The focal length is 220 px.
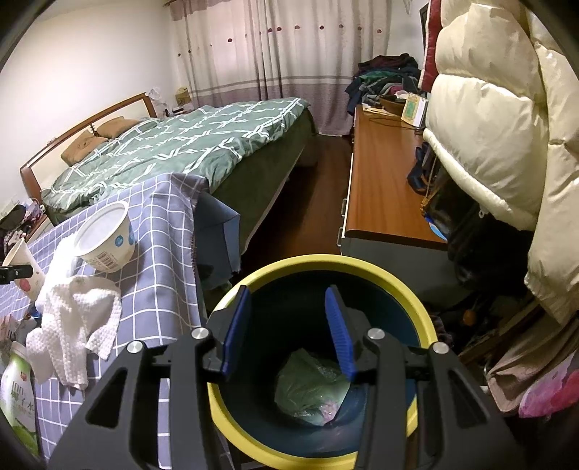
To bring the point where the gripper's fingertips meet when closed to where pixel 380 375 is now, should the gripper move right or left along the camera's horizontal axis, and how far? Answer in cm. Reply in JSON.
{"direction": "right", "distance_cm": 2.7}

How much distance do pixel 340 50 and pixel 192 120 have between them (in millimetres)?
1834

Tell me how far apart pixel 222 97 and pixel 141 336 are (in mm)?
3246

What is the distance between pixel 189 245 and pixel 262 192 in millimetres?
873

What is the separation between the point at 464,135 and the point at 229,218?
421 mm

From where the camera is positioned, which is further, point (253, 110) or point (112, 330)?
point (253, 110)

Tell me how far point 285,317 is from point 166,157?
41.06 inches

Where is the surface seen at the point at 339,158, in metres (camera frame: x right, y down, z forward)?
(0.537, -0.813, 2.148)

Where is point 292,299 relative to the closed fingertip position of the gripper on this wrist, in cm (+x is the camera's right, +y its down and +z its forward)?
(0.5, 4.4, 15.0)

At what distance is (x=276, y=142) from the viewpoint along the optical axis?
120.8 centimetres

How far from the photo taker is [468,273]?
24.6cm

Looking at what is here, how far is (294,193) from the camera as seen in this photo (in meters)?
1.733

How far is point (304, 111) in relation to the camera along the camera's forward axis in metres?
1.686

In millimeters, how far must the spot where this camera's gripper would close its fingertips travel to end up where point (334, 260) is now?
141

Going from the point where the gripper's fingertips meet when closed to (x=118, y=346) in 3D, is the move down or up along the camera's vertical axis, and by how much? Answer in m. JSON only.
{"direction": "down", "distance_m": 0.063}

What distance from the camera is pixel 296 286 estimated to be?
0.273m

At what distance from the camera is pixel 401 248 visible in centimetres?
46.5

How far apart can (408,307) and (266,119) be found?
4.400 ft

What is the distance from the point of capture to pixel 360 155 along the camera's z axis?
77.8cm

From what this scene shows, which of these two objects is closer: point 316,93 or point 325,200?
point 325,200

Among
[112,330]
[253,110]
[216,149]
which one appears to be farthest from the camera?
[253,110]

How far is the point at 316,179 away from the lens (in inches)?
73.65

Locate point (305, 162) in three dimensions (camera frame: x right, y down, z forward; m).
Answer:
(0.184, -0.748, 2.128)

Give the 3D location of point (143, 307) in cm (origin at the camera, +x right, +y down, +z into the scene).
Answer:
(-13.5, 6.7, 17.0)

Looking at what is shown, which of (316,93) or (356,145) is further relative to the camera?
(316,93)

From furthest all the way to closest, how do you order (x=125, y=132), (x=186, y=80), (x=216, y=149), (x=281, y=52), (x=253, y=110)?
(x=186, y=80) → (x=281, y=52) → (x=125, y=132) → (x=253, y=110) → (x=216, y=149)

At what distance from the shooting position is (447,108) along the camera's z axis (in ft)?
0.643
